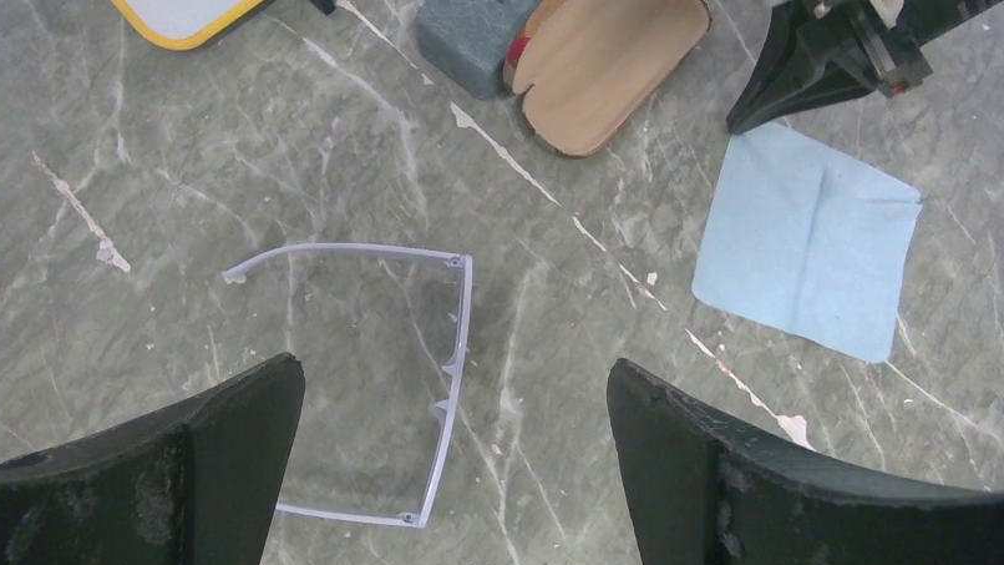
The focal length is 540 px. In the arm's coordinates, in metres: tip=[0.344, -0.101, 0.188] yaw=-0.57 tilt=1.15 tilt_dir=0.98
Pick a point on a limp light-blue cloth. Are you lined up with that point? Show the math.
Limp light-blue cloth: at (811, 221)
Where the gripper would land, going straight down: (449, 404)
Error right in the picture ≈ 0.239 m
Error up in the picture ≈ 0.126 m
Picture right, in the arm's axes = (cos(yaw), sin(yaw)) = (cos(-0.57), sin(-0.57)) = (0.842, -0.540)
Picture up, in the arm's axes = (-sin(yaw), cos(yaw)) = (0.540, 0.842)
Move = error right × picture right + error up × picture up = 0.239 × (0.842, -0.540) + 0.126 × (0.540, 0.842) = (0.269, -0.023) m
New position = tip + move = (0.344, -0.101) + (0.269, -0.023) = (0.613, -0.124) m
Distance to move = √(0.269² + (-0.023)²) = 0.270 m
Lined up (within 0.02 m)? 0.270 ≥ 0.02, so no
